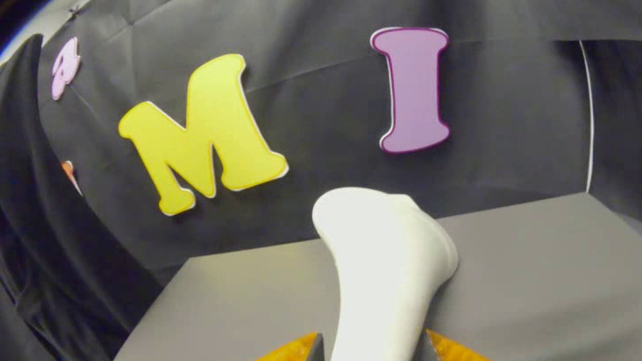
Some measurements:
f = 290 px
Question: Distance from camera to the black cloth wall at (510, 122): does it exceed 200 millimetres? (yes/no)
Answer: Yes.

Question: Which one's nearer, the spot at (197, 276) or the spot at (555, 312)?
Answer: spot at (555, 312)

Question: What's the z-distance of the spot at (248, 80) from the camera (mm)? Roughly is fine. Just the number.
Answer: 531

